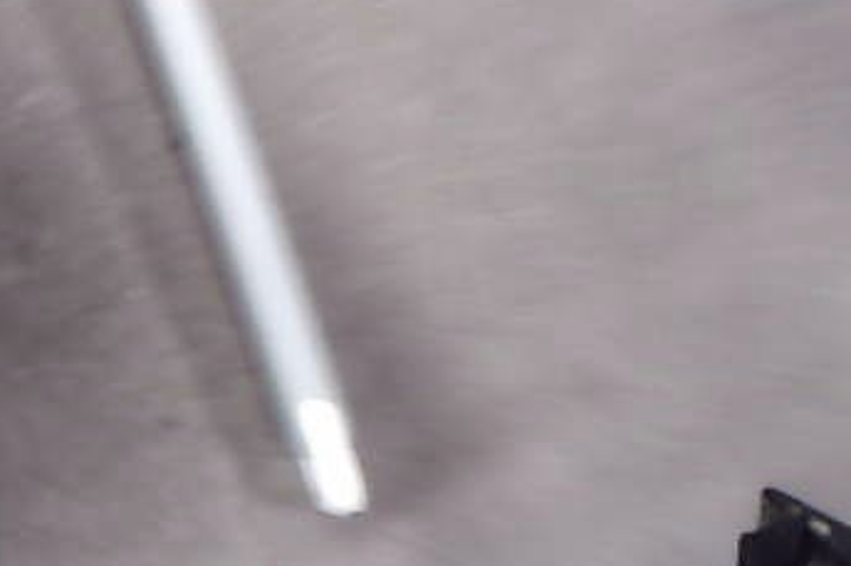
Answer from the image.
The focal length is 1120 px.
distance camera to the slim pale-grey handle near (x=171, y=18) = 280 mm
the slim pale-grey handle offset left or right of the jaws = 51 mm to the left
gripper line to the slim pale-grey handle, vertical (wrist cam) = 41 mm up
